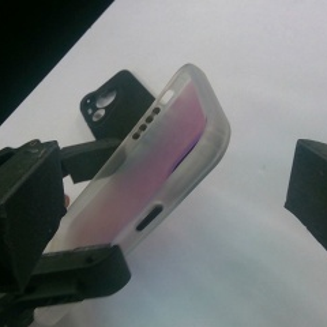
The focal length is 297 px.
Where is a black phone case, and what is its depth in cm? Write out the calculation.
Location: (115, 102)
Endpoints: (91, 130), (139, 81)
Size in the image = √((139 - 91)² + (130 - 81)²) = 69 px
True size ≈ 7.7 cm
Depth = focal length · true size / size in the image = 297 · 7.7 / 69 = 33.1 cm
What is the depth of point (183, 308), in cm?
19.4
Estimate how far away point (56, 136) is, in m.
0.379
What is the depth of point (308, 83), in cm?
24.2
